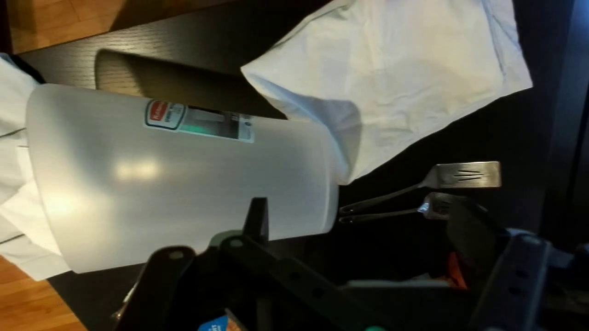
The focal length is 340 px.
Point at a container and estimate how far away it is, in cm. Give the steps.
Pixel: (184, 184)
Edge pixels: (31, 173), (335, 218)
Size in pixels = √((335 − 31)² + (218 − 173)²) = 307 px
Real size ≈ 33.2 cm
Depth = focal length × real size ÷ size in pixels = 340 × 33.2 ÷ 307 = 36.8 cm
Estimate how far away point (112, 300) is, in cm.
64.6
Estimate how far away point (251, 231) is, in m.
0.127
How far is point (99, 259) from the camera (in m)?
0.382
